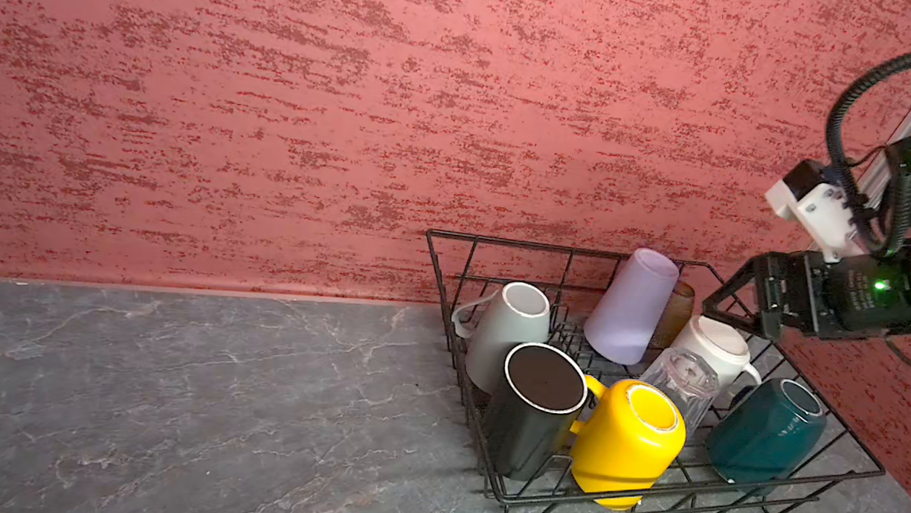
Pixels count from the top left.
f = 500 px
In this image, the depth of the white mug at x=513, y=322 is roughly 52 cm.
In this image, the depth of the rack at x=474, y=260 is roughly 69 cm.
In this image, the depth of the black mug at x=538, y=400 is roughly 44 cm.
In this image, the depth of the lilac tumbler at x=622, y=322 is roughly 65 cm.
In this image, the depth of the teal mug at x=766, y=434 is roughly 53 cm.
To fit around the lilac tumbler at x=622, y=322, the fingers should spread 7 cm.
